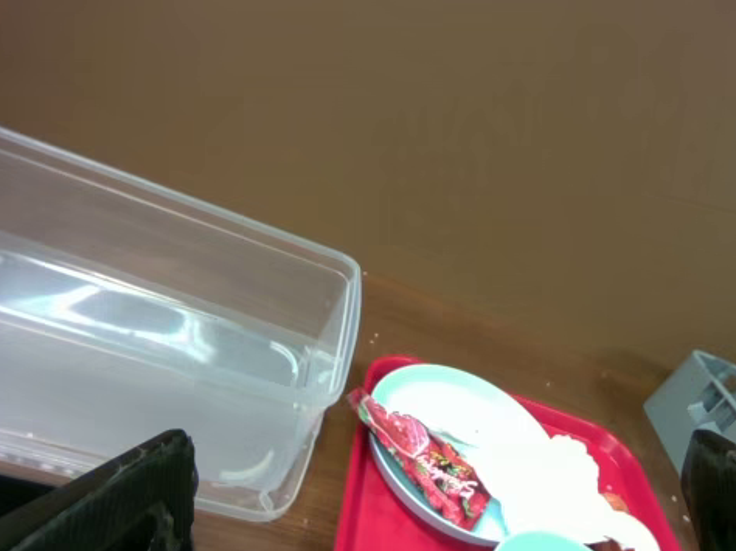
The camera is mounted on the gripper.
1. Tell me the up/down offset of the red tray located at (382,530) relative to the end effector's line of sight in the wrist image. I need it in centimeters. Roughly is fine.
23 centimetres down.
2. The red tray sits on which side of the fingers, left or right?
Left.
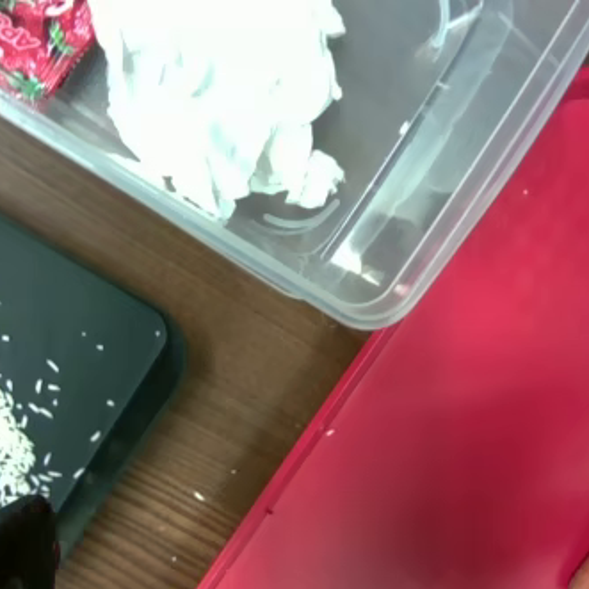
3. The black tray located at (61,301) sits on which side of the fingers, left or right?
Left.
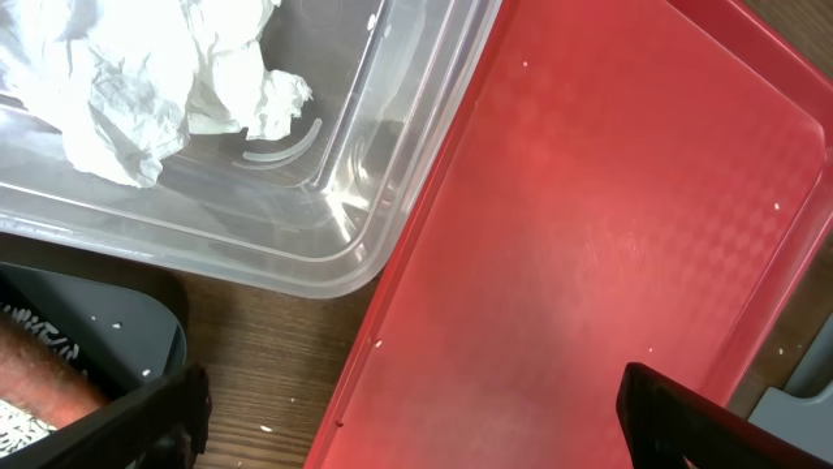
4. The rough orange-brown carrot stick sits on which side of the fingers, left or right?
Left.
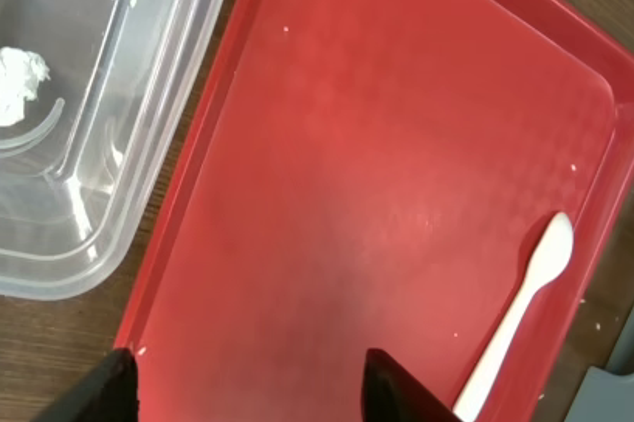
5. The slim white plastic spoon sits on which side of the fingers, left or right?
Right.
